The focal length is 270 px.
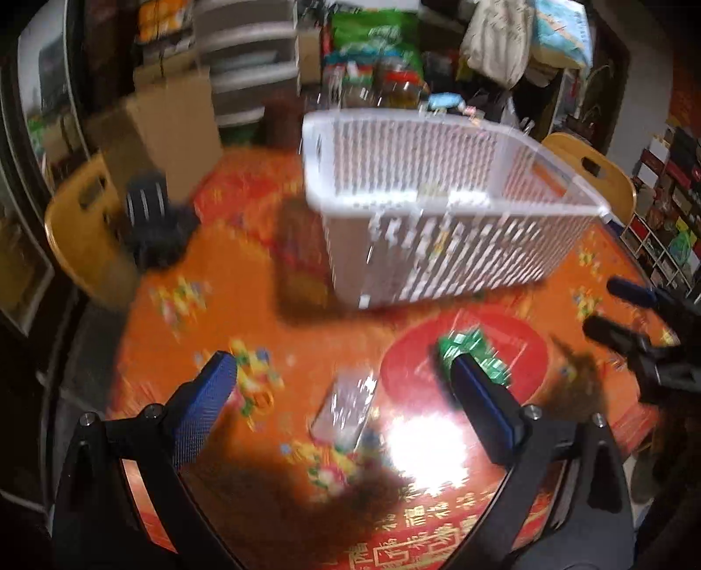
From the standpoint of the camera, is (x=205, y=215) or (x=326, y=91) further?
(x=326, y=91)

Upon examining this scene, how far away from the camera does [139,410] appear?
6.85 inches

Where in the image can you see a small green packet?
(478, 351)

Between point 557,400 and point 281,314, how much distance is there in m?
0.294

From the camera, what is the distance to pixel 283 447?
0.564 ft

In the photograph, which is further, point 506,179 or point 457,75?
point 457,75

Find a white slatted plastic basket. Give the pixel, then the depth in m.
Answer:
(438,206), 0.155 m

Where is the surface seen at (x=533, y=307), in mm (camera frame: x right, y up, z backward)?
(222, -35, -257)

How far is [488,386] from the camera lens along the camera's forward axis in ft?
0.266

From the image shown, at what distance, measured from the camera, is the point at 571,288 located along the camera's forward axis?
27.3cm

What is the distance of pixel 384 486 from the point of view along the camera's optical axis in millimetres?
153

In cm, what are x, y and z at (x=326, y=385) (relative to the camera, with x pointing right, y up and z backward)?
(-1.4, -8.9, -20.8)

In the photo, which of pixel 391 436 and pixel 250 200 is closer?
pixel 391 436

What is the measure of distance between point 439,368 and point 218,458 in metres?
0.201

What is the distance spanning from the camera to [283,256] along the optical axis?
0.302 metres

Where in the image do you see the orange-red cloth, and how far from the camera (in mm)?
[219, 272], 286 mm

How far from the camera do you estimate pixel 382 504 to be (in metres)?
0.143

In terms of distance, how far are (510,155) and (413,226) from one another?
11.74 inches

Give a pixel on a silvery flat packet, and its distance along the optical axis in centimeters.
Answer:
(346, 408), 19.2 centimeters

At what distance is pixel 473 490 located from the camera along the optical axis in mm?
143

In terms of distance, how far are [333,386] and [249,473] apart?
10.2 centimetres
